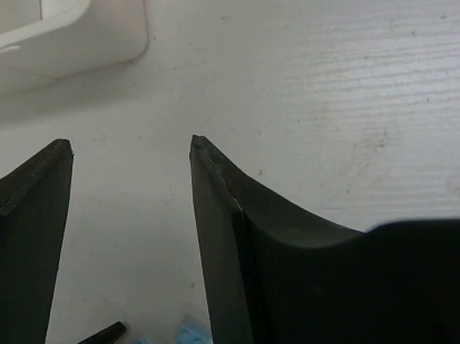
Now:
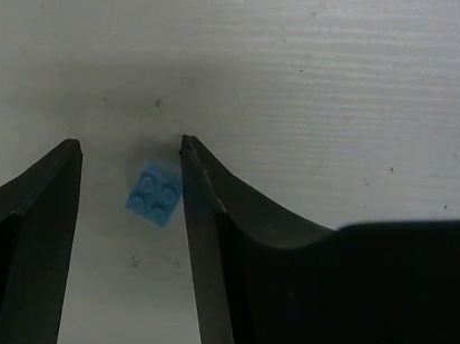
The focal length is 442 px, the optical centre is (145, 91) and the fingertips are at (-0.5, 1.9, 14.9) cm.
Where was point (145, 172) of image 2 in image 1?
[184, 329]
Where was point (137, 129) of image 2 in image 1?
[183, 301]
